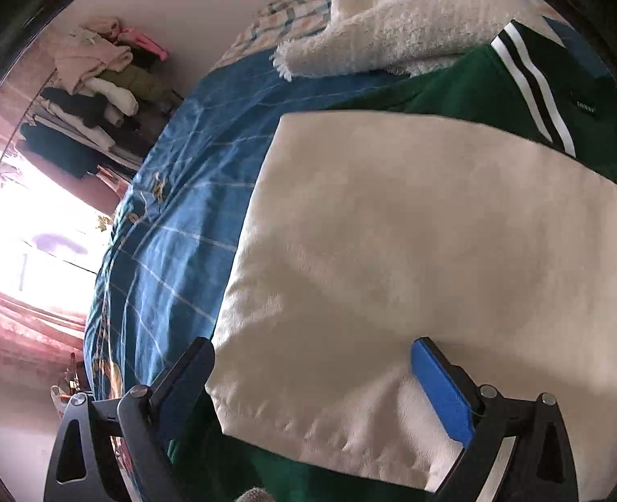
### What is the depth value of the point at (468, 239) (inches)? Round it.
4 inches

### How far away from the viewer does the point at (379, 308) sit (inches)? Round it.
4 inches

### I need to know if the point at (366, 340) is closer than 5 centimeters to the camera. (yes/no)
No

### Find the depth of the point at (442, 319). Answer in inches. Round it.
4 inches

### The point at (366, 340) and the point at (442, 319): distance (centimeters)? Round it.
4 centimeters

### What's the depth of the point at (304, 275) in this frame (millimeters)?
131 millimeters

